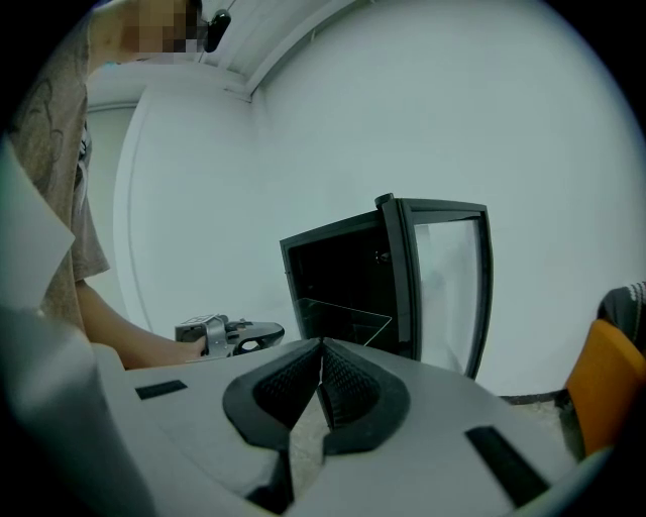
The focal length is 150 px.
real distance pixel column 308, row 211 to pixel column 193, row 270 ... 0.77 m.
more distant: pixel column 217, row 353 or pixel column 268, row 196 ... Pixel column 268, row 196.
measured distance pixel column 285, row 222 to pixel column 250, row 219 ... 0.25 m.
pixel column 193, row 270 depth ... 0.73 m.
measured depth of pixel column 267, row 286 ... 1.07 m.
